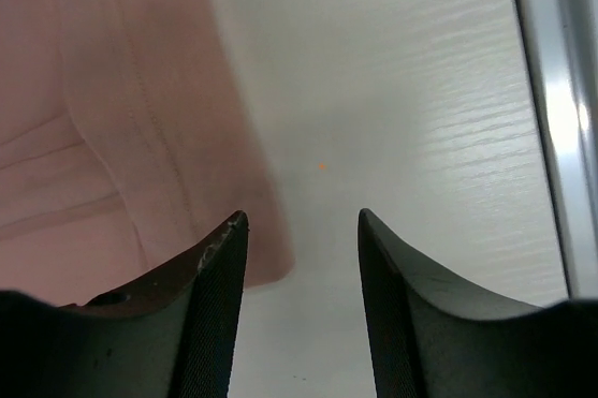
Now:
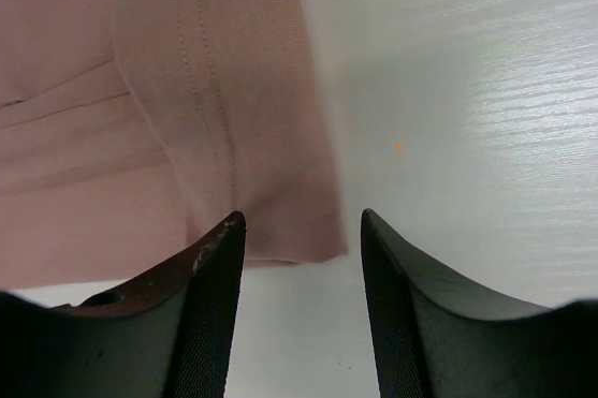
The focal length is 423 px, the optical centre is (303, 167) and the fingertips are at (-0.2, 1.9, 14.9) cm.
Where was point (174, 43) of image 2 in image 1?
[118, 98]
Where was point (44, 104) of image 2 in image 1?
out of view
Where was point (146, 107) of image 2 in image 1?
[97, 152]
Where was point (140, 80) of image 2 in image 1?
[89, 128]
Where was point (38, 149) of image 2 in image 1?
out of view
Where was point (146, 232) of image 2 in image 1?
[103, 270]
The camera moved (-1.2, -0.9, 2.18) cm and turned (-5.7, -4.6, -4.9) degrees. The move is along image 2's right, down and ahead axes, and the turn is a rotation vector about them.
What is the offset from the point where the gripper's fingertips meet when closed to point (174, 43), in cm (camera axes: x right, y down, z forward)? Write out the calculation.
Match in image 1: (118, 98)
Lens distortion: small, but there's too little parallax to triangulate reliably
Estimated depth ≈ 15.5 cm
Right of the camera = (x - centre x) × depth / focal length = (174 - 303) × 15.5 / 423 = -4.7 cm
Down from the camera = (y - centre y) × depth / focal length = (43 - 167) × 15.5 / 423 = -4.5 cm
Offset = (right, down, depth) - fingertips = (-4.7, -4.5, 15.5) - (-0.2, 1.9, 14.9) = (-4.5, -6.4, 0.6) cm
If I closed now, would that point be between the fingertips? no
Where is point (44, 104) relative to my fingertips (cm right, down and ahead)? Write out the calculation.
Match in image 1: out of view, so can't triangulate
Estimated depth ≈ 18.5 cm
Right of the camera ≈ -11.5 cm
Down from the camera ≈ -2.8 cm
Offset = (right, down, depth) - fingertips = (-11.5, -2.8, 18.5) - (-0.2, 1.9, 14.9) = (-11.3, -4.7, 3.6) cm
If I closed now, would that point be between the fingertips? no
